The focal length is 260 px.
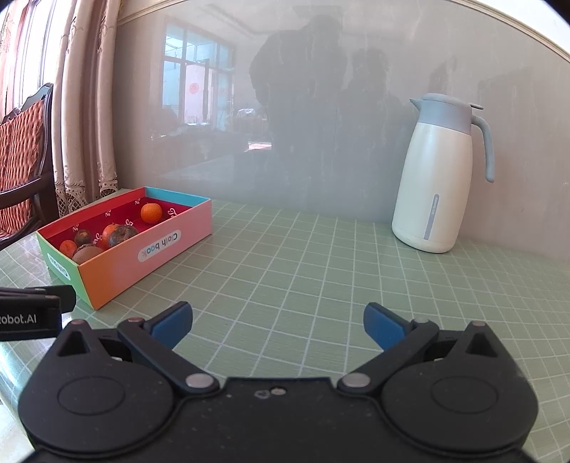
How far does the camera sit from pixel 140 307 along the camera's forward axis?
258mm

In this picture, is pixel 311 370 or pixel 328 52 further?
pixel 328 52

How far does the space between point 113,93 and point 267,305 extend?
30.74 inches

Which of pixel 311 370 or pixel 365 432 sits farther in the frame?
pixel 311 370

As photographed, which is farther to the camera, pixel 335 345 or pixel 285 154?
pixel 285 154

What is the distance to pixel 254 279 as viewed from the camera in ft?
1.080

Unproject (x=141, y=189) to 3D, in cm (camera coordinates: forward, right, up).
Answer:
(45.7, -26.6, 10.1)

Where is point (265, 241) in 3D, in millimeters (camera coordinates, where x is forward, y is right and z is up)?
(423, -22, 1)

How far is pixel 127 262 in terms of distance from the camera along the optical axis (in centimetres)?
27.5

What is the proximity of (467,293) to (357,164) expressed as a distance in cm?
33.6

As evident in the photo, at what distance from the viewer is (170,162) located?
0.642 meters

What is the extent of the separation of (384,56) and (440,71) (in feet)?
0.399

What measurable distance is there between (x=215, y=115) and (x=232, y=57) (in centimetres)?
14.8

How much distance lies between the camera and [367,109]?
0.469 metres

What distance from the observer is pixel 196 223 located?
15.16 inches

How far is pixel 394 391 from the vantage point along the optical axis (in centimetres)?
5.0

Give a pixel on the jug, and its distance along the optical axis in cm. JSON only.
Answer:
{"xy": [438, 185], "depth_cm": 36.8}

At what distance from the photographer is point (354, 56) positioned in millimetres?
428

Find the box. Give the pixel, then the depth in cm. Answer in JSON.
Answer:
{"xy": [118, 264], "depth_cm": 26.0}
